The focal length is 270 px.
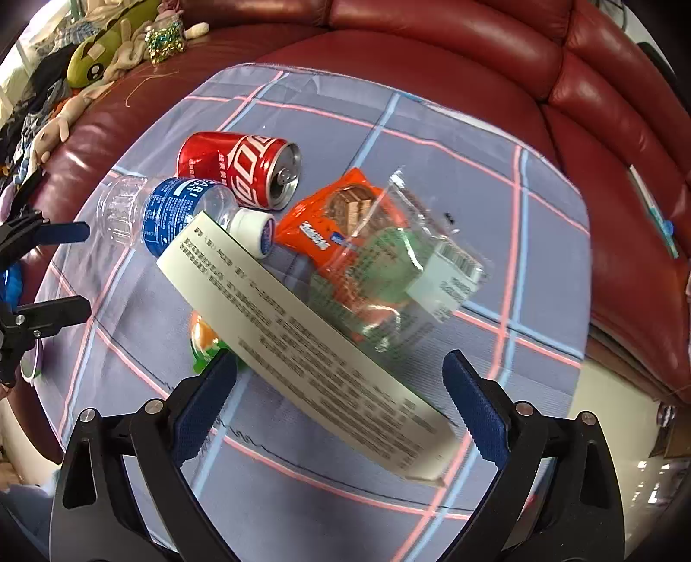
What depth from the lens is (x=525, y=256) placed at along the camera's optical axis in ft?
0.648

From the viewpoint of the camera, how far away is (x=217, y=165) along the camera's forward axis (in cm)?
16.8

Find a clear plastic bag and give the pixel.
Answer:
(411, 269)

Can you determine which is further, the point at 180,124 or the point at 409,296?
the point at 180,124

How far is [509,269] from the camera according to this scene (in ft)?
0.634

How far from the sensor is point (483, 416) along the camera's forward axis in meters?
0.071

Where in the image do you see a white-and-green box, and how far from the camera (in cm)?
(302, 337), 9.5 cm

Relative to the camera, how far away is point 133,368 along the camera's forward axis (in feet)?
0.537

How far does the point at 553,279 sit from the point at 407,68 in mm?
498

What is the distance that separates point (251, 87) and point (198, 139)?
0.610 feet

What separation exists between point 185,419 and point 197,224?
7.8 centimetres

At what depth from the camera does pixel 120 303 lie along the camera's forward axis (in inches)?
7.16

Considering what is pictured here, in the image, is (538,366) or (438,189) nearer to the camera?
(538,366)

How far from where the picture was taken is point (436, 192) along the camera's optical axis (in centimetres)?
21.7

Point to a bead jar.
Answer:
[166, 37]

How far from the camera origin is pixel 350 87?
0.269m

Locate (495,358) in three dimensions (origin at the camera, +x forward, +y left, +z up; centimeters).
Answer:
(16.9, -11.9, -5.7)

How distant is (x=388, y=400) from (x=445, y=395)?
9.4cm

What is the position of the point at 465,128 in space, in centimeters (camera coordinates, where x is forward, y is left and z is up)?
(24.7, -15.0, 18.0)

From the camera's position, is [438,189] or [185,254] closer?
[185,254]
